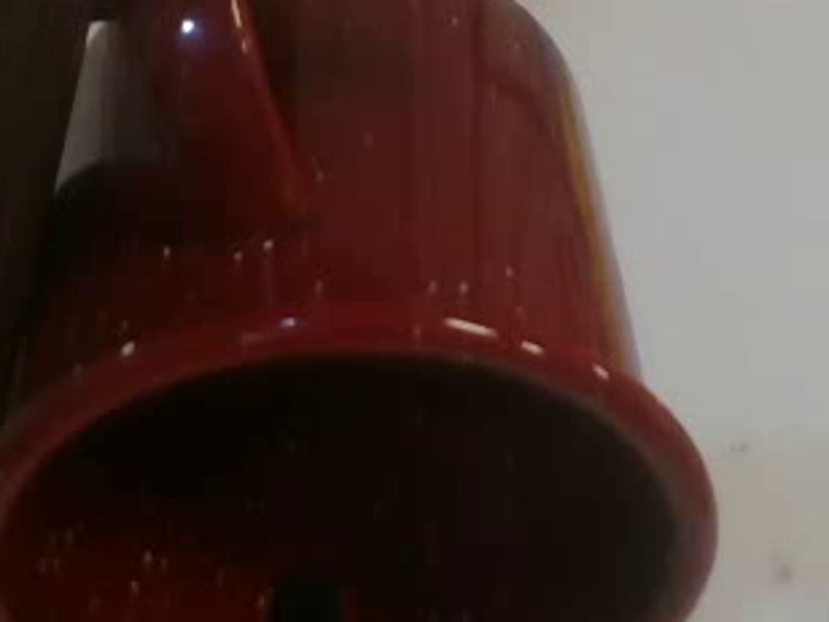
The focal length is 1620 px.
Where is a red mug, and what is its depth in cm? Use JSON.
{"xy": [329, 340], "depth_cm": 18.8}
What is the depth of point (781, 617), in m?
0.347
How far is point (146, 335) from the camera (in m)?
0.191
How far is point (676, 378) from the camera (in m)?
0.381
